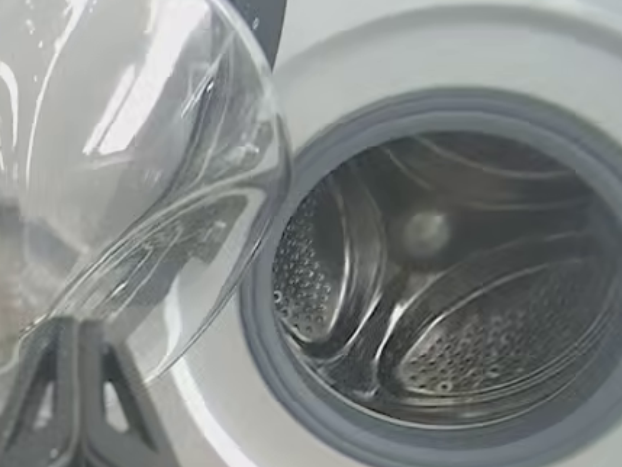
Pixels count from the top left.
Prompt: Which would the camera see as farther away: pixel <413, 286> or pixel <22, 125>?
Response: pixel <413, 286>

Prompt: Say which is nearer to the lens: pixel <263, 441> or pixel <521, 213>.
Response: pixel <263, 441>

Prompt: Find the distance between pixel <521, 213> and pixel <413, 286>. I need it in metres. A rough figure will do. Number only.
Response: 0.14

Prompt: Depth reading at pixel <614, 167>? I need it in metres. A rough figure will do. Number only.
Response: 0.65

Prompt: What's the depth of pixel <342, 129> in this frame? I need it in metres. A rough figure will do. Number only.
Response: 0.66

Prompt: Need depth of pixel <395, 416> from the camera. I need it in metres. A rough figure will do. Number only.
Response: 0.69

Prompt: Measure the straight-line distance from pixel <614, 167> to pixel <263, 441>. I need it in metres. A rough figure will do. Number only.
Response: 0.37

Prompt: Distance of pixel <22, 125> relative to pixel <395, 416>? I need it in metres. A rough figure will do. Number only.
Response: 0.50

